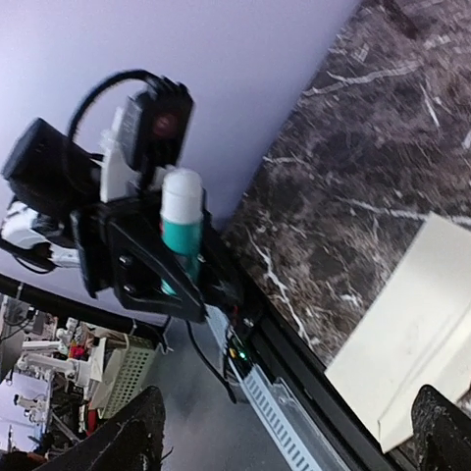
Operator: With zero at the image's left edge, would a horizontal ruler reading at the envelope exceed one at the white cap at pixel (182,196)?
Robot: yes
Operator: To focus on the envelope instead of the white cap at pixel (182,196), should a photographer set the lens nearer or farther?
Robot: farther
Operator: If this photo were rotated 90 degrees counterclockwise, would the white cap at pixel (182,196) end up below or above the envelope?
Robot: below
Operator: First claim: the envelope is not nearer the camera than the white cap at pixel (182,196). Second claim: the white cap at pixel (182,196) is not nearer the camera than the envelope. Which is accurate, the second claim or the first claim?
Robot: the first claim
